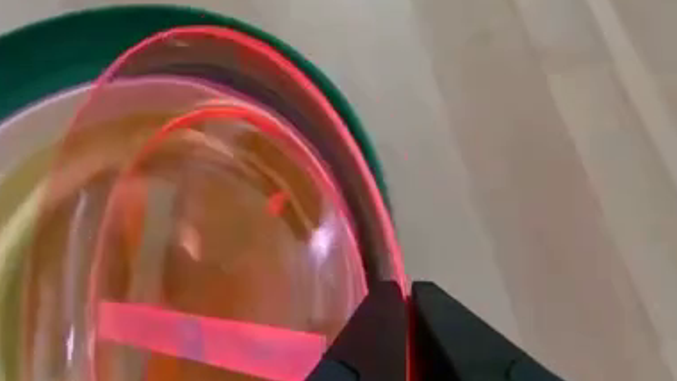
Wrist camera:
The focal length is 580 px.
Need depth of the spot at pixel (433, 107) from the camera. 26.9 cm
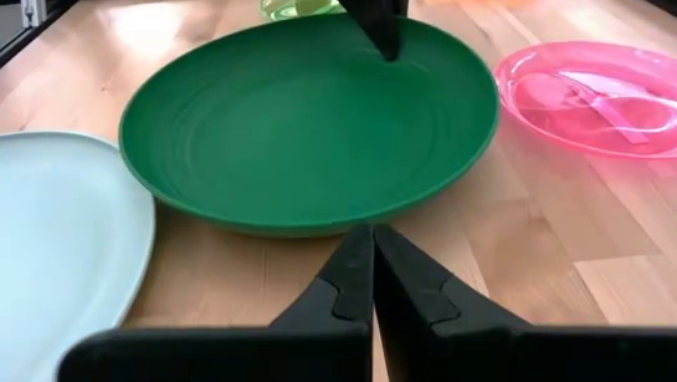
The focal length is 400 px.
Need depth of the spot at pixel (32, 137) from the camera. 29.5 cm
